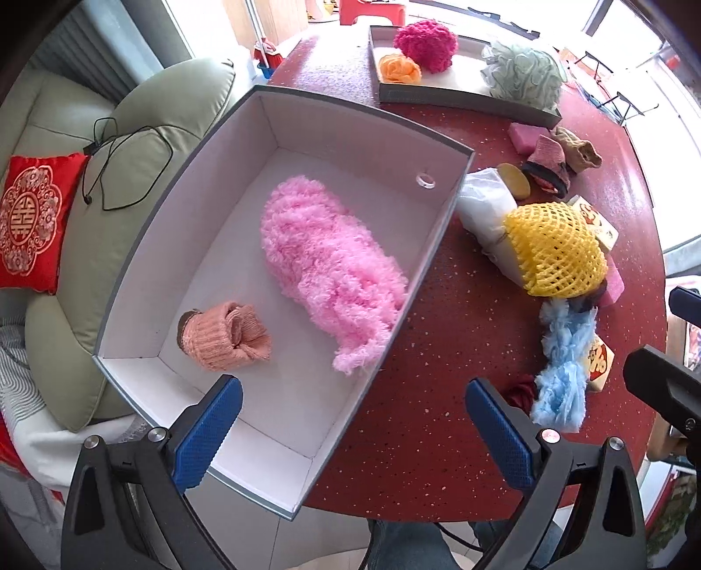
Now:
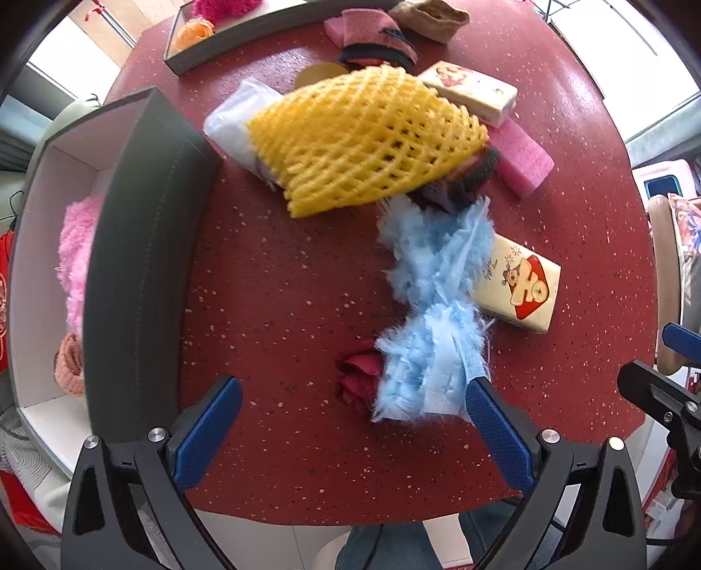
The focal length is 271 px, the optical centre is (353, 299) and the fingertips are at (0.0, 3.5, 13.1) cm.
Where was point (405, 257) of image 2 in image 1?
[556, 331]
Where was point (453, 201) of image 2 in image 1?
[582, 305]
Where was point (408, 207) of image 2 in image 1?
[564, 303]
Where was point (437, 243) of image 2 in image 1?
[574, 328]
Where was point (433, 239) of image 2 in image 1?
[572, 325]
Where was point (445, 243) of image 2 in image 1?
[578, 329]
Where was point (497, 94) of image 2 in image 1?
[609, 237]
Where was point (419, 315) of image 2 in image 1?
[557, 366]
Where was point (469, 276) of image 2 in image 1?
[584, 349]
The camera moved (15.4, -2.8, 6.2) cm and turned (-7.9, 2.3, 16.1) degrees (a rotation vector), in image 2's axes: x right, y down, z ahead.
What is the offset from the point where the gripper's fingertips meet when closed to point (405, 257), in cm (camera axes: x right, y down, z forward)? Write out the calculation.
In image 1: (556, 331)
Lens distortion: too large to triangulate
Depth by eye ≈ 15.4 cm
Right of the camera ≈ 3.1 cm
Down from the camera ≈ -2.5 cm
From the fingertips = (right, down, depth) - fingertips = (3.1, -2.5, 15.4) - (0.0, 3.5, 13.1) = (3.1, -6.0, 2.3) cm
Would closing now pinch that exact spot? no
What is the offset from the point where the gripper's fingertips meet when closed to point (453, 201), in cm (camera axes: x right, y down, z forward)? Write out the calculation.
In image 1: (582, 305)
Lens distortion: too large to triangulate
Depth by eye ≈ 13.8 cm
Right of the camera ≈ 5.6 cm
Down from the camera ≈ -5.5 cm
From the fingertips = (right, down, depth) - fingertips = (5.6, -5.5, 13.8) - (0.0, 3.5, 13.1) = (5.6, -9.0, 0.7) cm
Would closing now pinch that exact spot? no
